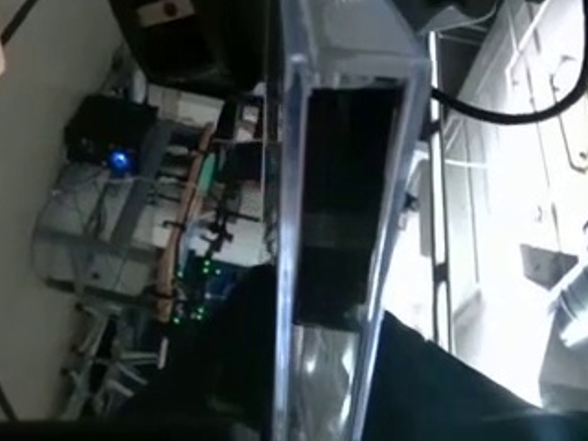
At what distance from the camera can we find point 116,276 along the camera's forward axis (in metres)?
3.65

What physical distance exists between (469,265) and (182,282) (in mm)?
1923

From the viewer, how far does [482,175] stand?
442.7cm

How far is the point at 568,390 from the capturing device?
283.5 cm

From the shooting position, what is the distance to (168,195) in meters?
3.74

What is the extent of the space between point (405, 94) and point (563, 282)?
9.664ft

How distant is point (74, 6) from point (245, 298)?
11.763 feet

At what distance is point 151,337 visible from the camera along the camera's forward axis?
14.688 feet

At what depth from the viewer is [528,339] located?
9.888 ft

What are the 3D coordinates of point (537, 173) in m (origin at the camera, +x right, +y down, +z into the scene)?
(1.551, -0.306, 3.976)

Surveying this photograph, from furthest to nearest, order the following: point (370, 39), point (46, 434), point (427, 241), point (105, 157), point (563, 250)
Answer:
point (427, 241) → point (105, 157) → point (563, 250) → point (370, 39) → point (46, 434)

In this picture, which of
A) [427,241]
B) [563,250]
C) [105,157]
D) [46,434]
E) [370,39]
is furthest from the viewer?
[427,241]

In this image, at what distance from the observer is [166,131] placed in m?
3.90

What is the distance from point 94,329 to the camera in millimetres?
4476

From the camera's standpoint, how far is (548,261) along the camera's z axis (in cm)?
315.4

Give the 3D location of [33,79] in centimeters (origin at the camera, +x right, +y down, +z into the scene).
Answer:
(-132.9, -71.7, 292.7)

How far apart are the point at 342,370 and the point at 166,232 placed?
3633 millimetres

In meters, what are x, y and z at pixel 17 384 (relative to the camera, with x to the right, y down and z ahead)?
(-1.703, 1.011, 3.586)

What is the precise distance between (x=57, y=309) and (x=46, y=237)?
872mm

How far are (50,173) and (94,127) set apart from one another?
1.329ft

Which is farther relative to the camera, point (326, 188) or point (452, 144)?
point (452, 144)

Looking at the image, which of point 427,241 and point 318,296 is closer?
point 318,296

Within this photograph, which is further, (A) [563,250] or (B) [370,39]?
(A) [563,250]
